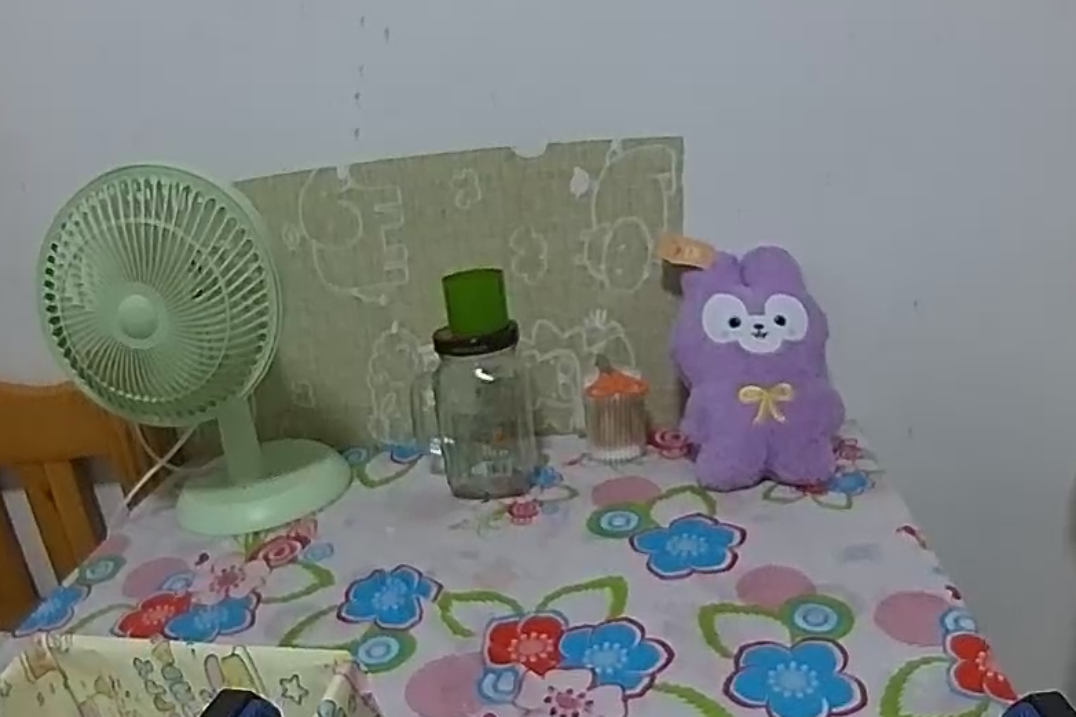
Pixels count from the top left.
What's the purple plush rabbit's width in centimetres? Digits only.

12.3

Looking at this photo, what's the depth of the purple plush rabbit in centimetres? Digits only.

71.0

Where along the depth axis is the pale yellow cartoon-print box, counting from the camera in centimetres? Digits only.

37.2

